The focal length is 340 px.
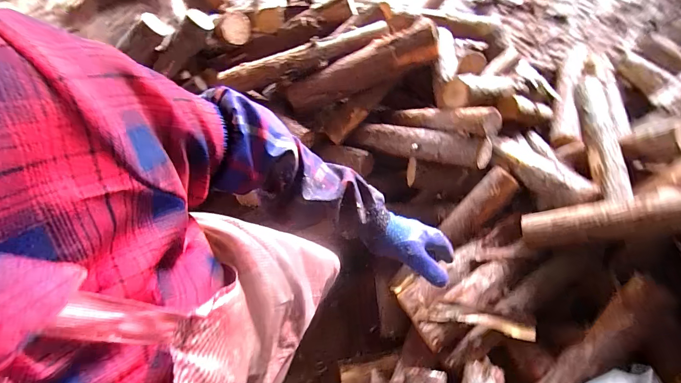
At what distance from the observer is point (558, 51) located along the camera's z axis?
64.42 inches

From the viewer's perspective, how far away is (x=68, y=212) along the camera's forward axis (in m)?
0.177

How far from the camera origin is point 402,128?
1155 millimetres

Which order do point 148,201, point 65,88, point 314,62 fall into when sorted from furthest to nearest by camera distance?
point 314,62 → point 148,201 → point 65,88

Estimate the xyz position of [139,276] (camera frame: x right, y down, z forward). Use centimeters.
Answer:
(-12.1, 5.1, 21.3)

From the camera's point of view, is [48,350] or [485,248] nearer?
[48,350]

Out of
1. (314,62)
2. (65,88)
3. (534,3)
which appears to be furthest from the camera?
(534,3)

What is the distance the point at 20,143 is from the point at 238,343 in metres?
0.225

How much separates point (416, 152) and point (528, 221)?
37.3 centimetres

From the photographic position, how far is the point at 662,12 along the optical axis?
1678mm

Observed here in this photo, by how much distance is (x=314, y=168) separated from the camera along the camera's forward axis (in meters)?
0.426

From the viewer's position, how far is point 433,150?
1043 millimetres

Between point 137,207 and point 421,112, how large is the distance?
1066 millimetres

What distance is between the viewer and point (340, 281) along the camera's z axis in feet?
4.145

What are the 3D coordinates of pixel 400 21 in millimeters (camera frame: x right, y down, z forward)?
(237, -660, 1336)

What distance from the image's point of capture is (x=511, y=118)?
3.655ft

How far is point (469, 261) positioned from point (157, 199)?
0.929m

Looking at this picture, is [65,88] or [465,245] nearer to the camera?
[65,88]

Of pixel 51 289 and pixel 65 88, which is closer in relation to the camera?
pixel 51 289

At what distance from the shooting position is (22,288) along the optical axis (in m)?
0.125

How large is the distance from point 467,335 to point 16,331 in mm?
952

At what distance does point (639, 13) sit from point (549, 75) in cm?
69.9

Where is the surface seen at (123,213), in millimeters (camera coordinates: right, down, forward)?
(-125, 13, 205)
